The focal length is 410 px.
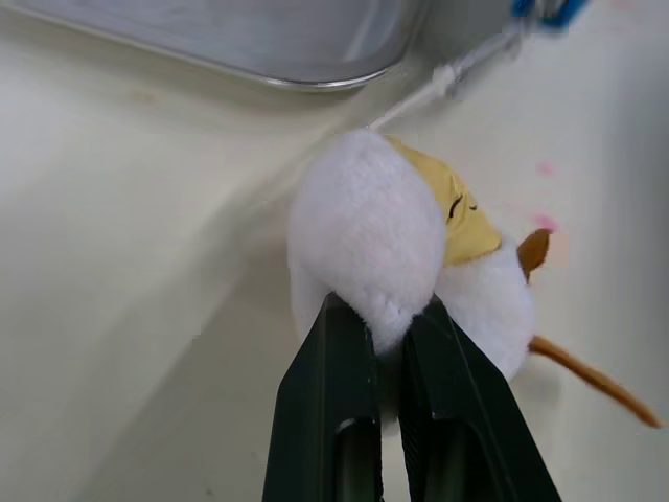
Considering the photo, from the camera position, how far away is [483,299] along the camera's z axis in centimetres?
9.5

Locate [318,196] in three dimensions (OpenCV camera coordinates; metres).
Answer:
(-0.004, -0.011, 0.080)

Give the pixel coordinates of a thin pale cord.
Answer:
(451, 80)

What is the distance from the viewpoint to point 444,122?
184 mm

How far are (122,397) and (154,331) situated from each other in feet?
0.067

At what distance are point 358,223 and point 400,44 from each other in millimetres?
151

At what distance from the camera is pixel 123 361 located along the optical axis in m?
0.119

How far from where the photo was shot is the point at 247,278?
0.452ft

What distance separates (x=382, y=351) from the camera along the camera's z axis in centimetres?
7.1

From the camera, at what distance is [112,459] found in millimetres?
104

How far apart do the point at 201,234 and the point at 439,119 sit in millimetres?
115

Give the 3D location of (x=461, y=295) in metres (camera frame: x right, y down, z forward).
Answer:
(0.028, 0.010, 0.093)

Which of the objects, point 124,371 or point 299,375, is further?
point 124,371

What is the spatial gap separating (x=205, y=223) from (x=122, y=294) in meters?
0.037

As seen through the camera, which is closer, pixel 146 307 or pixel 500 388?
pixel 500 388

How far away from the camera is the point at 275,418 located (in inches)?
2.41

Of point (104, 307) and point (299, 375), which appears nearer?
point (299, 375)

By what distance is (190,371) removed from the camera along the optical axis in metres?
0.117
